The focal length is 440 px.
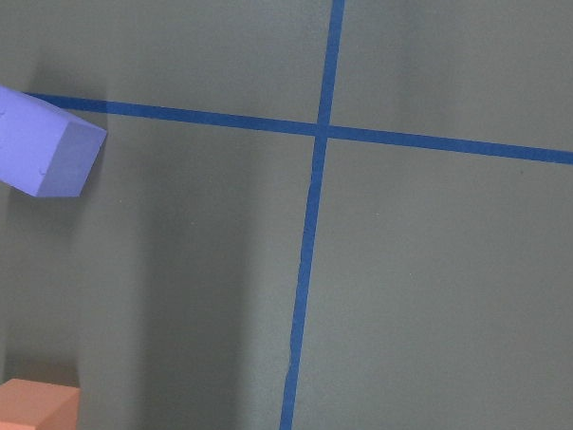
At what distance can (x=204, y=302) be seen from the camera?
1.208 ft

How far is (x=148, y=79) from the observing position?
0.362m

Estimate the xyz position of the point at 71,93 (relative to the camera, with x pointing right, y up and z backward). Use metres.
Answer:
(-0.179, 0.101, -0.365)

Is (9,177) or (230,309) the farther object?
(230,309)

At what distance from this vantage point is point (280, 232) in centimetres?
36.3

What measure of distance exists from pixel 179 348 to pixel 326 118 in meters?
0.228

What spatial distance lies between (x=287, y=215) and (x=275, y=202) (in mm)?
15

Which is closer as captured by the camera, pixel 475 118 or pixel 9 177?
pixel 9 177

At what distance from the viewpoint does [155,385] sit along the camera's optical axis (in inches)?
14.68

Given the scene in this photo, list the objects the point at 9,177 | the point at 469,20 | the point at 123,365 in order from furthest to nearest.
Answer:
the point at 123,365, the point at 469,20, the point at 9,177

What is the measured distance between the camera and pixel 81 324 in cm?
37.3

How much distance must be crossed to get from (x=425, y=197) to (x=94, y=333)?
0.300m

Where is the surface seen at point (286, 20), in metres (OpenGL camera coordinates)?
(0.000, 0.159, -0.355)

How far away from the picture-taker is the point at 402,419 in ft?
1.201

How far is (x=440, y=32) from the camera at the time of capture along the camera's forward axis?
35.1 centimetres

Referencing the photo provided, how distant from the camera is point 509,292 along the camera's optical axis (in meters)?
0.358

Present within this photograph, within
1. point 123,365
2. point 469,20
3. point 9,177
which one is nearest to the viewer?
point 9,177

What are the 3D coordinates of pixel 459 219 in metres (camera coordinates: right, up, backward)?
(0.141, -0.004, -0.357)

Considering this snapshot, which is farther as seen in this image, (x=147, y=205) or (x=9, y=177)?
(x=147, y=205)

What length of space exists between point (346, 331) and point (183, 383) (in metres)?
0.145

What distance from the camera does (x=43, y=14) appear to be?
36.2 centimetres

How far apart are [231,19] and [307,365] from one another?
293 millimetres

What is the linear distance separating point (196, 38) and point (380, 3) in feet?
0.500
